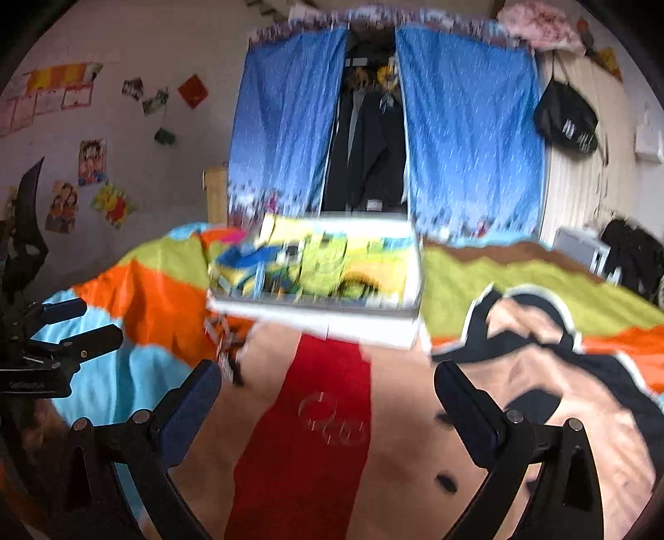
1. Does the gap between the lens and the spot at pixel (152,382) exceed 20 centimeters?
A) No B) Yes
B) Yes
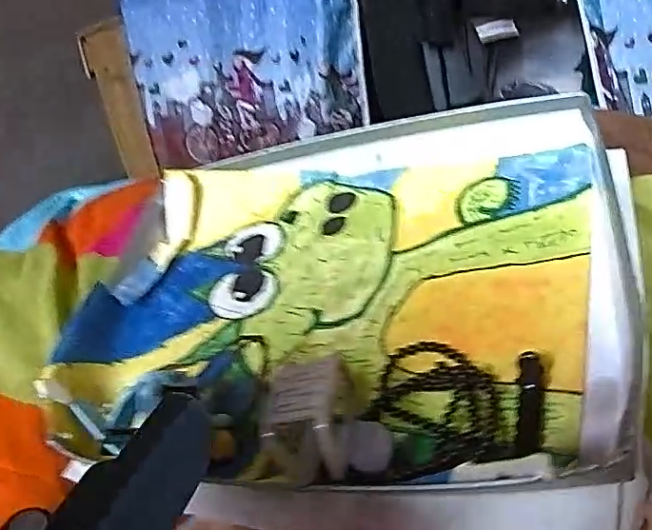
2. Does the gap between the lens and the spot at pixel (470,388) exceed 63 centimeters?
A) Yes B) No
B) No
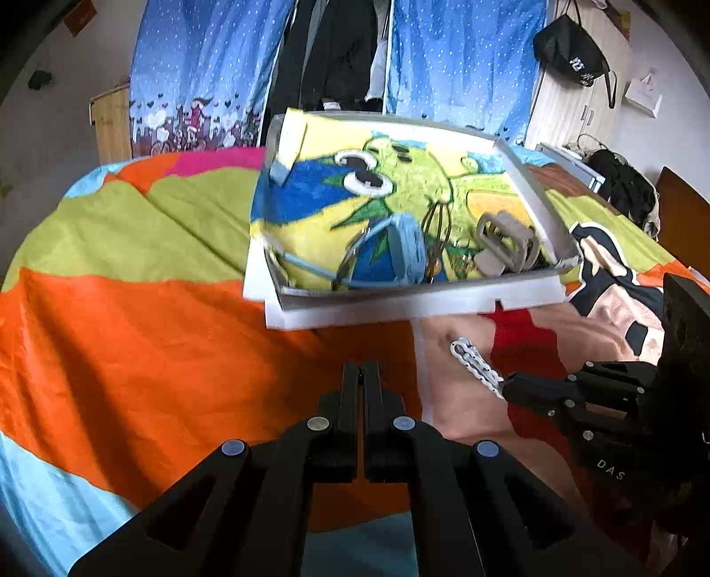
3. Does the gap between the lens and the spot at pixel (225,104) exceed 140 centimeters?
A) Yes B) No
B) No
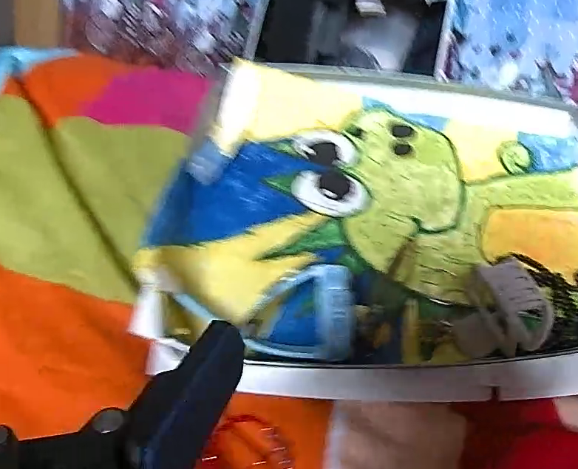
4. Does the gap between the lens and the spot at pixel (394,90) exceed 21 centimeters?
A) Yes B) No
A) Yes
